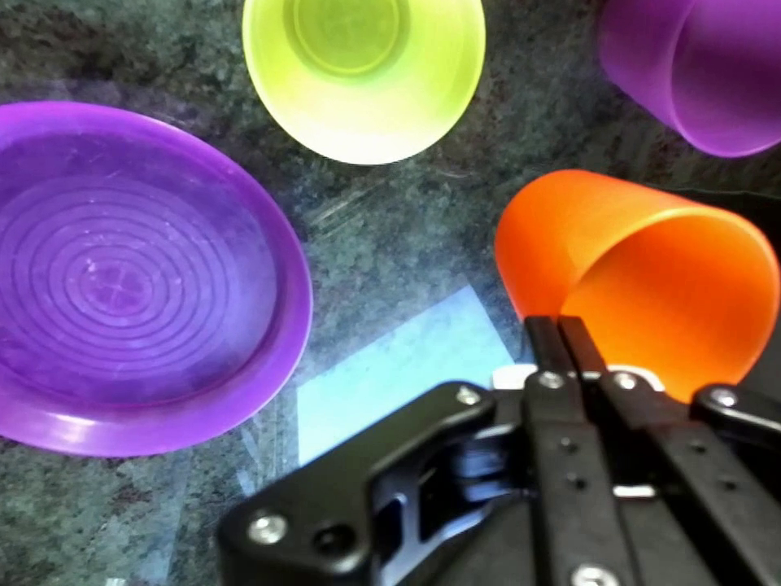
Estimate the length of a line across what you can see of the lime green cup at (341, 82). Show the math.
Actual size ~ 7.3 cm
Opposite edges: (252, 82), (478, 82)
Size in the image = 478 - 252 = 226 px
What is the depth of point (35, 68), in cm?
24.4
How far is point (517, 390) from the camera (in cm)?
13.4
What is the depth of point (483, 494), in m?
0.123
